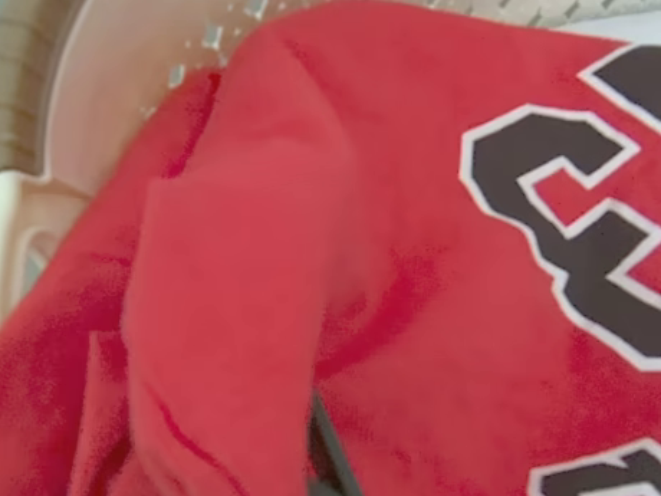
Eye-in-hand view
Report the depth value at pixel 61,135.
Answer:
Approximately 153 millimetres.
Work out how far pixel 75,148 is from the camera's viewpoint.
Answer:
Approximately 157 millimetres.
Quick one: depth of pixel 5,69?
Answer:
Approximately 137 millimetres.
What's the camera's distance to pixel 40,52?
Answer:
Approximately 144 millimetres.
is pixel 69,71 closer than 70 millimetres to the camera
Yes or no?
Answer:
No.
